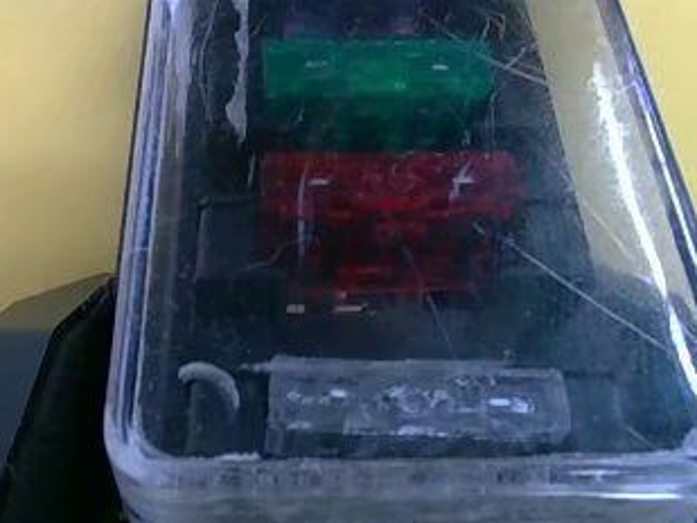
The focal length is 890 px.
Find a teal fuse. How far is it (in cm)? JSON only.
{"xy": [337, 95], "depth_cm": 8.2}
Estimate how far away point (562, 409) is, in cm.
6.2
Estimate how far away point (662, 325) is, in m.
0.066
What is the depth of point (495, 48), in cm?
8.7
